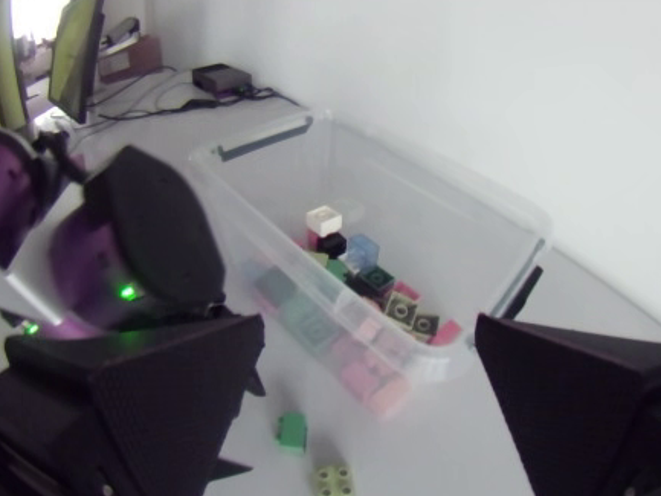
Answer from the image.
[request] Estimate the distance between the camera and the point at (400, 186). Use a full sentence.
[reply] From the lens, the point at (400, 186) is about 34.6 centimetres away.
[request] How much further from the lens than the point at (452, 281) is the point at (353, 89)? Use a full sentence.
[reply] With the point at (452, 281) set to zero depth, the point at (353, 89) sits at 36.3 centimetres.
[request] In the actual world, the point at (452, 281) is how far from the point at (400, 186)? Use a full sentence.
[reply] The 3D distance between the point at (452, 281) and the point at (400, 186) comes to 11.2 centimetres.
[request] Range to the point at (532, 417)? Use a full sentence.
[reply] The point at (532, 417) lies at roughly 6.3 centimetres from the camera.
